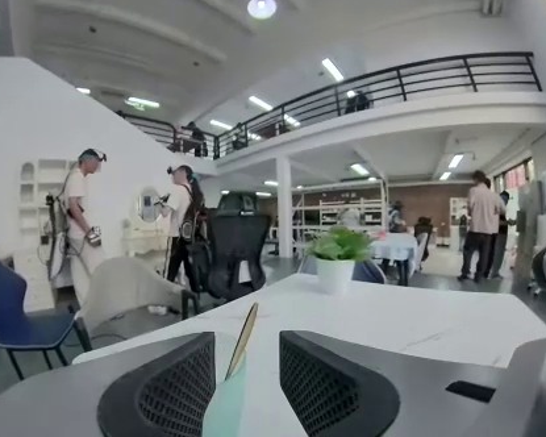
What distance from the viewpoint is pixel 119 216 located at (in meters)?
2.336

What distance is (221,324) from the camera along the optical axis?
1.153 ft

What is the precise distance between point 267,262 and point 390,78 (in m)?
4.251

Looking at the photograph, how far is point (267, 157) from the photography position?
434.5 centimetres

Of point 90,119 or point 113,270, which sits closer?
point 113,270

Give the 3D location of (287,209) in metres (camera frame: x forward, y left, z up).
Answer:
(4.136, -0.301, 0.178)

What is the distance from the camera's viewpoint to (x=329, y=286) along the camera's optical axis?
0.504 metres

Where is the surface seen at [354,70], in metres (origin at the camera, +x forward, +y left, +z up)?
(5.035, -2.460, 4.291)

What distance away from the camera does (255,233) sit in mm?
1460

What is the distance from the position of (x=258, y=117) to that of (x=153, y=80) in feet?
12.517

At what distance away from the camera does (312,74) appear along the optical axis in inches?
209.21

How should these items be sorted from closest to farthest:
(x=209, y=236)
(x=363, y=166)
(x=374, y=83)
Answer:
(x=209, y=236) → (x=374, y=83) → (x=363, y=166)

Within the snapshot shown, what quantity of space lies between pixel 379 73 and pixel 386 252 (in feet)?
11.639

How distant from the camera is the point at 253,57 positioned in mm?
4510

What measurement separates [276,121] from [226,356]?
4981 mm

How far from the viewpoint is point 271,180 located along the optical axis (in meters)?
6.693

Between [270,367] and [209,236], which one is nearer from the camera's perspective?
[270,367]

